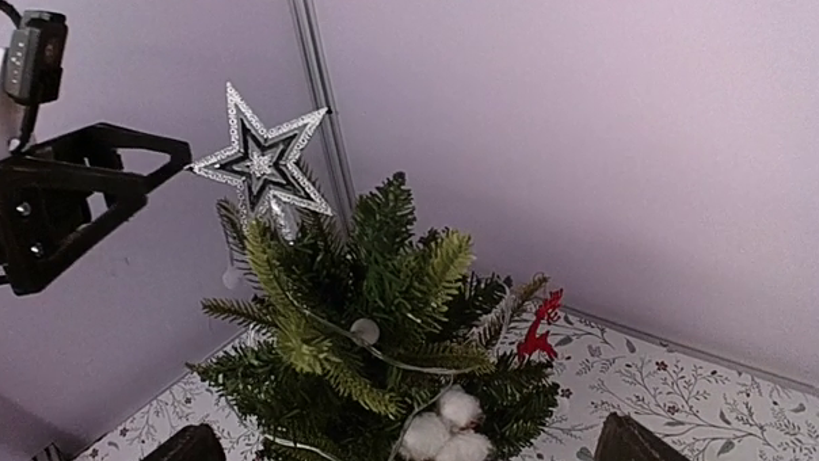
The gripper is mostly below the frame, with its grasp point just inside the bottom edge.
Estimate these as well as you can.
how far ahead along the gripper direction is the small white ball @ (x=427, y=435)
4.3 inches

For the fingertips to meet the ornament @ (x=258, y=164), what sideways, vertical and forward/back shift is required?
left 3.1 inches, up 0.4 inches and forward 6.6 inches

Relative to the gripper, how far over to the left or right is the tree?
left 2.2 inches

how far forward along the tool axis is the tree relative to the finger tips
4.7 inches

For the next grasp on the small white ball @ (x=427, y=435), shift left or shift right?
right

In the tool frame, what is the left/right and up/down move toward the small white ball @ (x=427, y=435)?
right 0.6 inches and down 5.3 inches

